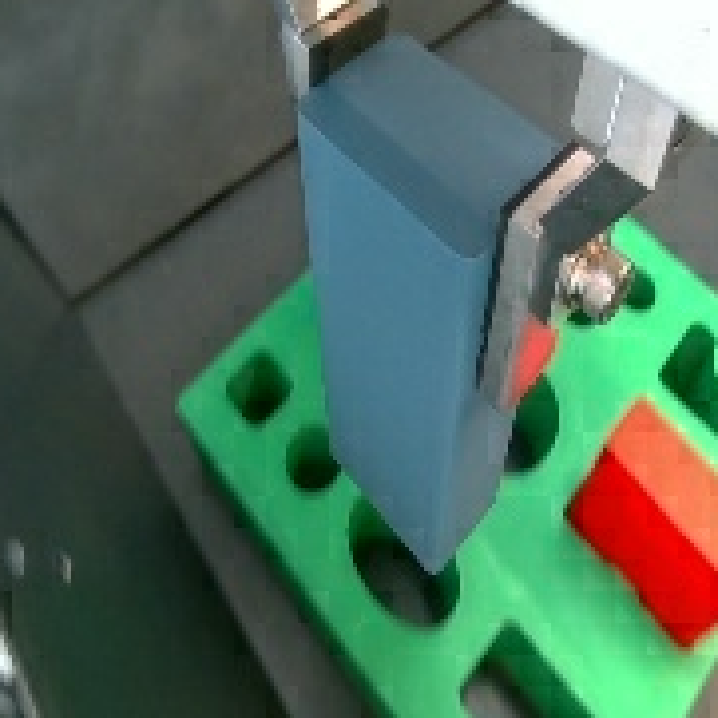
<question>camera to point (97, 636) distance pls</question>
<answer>roughly 7.6 inches</answer>
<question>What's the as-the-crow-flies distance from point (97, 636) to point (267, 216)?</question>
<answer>roughly 10.1 inches</answer>
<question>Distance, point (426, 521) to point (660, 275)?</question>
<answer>roughly 8.4 inches</answer>
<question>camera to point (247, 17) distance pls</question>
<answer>roughly 16.0 inches</answer>
